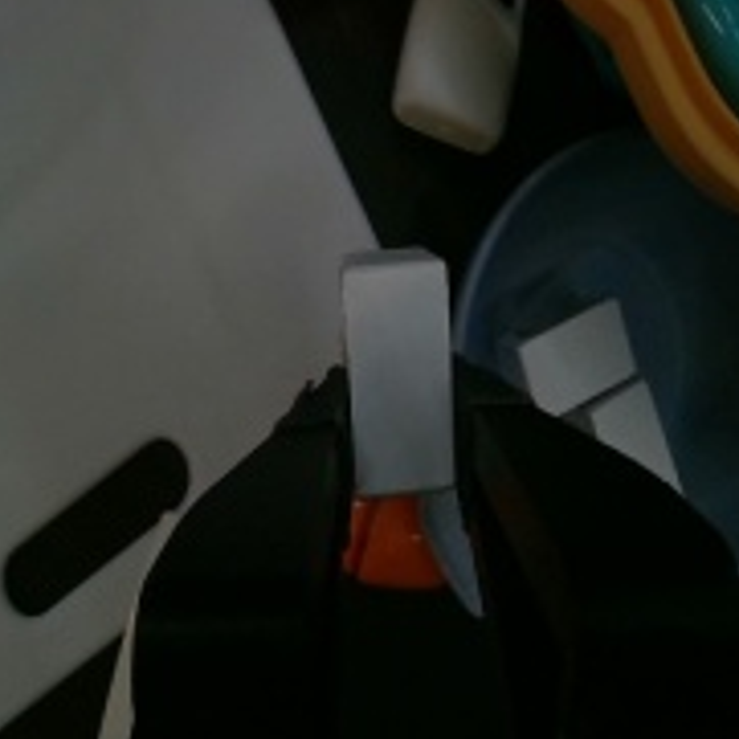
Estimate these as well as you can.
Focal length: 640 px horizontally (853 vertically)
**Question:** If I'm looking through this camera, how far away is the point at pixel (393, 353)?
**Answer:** It's roughly 5 inches from the lens.

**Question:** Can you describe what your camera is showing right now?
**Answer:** In a dim view, my black gripper holds a pale rectangular block, with a white cutting-board-like surface on the left and a bluish round container holding more pale blocks on the right.

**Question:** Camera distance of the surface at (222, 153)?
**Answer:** About 9 inches.

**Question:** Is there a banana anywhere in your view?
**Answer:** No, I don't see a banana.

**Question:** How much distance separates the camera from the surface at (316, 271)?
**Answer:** The depth is 9 inches.

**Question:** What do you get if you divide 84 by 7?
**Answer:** 12

